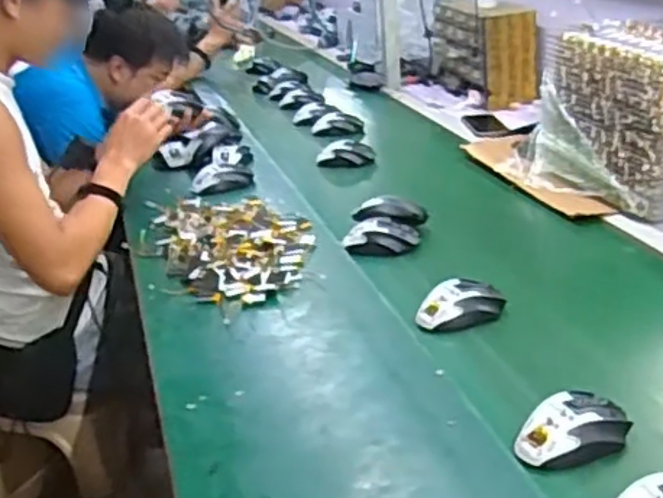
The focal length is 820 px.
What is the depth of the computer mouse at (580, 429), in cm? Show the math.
Edge pixels: (512, 451), (626, 413)
Actual span ≈ 11.4 cm
Span in the image = √((626 - 512)² + (451 - 413)²) = 120 px
Depth = focal length × actual span / span in the image = 820 × 11.4 / 120 = 77.9 cm
